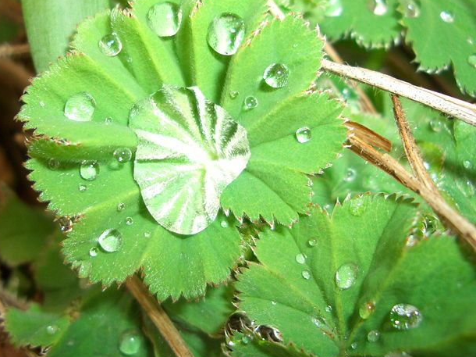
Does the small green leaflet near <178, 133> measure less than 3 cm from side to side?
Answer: nope
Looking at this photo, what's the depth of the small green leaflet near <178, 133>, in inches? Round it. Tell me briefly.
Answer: The camera sees the small green leaflet near <178, 133> at a depth of 4 in.
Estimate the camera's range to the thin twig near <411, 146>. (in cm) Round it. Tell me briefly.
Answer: Measured from the camera, the thin twig near <411, 146> is 11 cm away.
